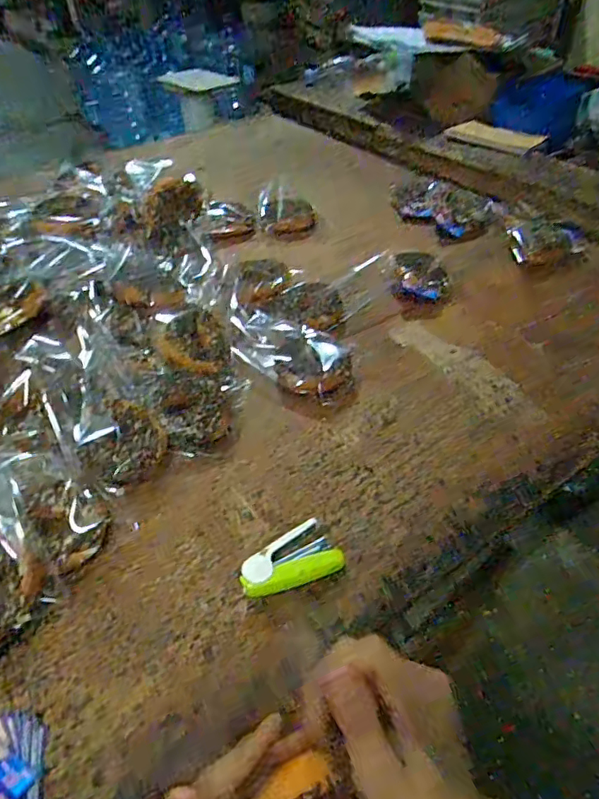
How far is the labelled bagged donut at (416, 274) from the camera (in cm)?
74.8
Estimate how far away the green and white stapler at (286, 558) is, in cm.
45.9
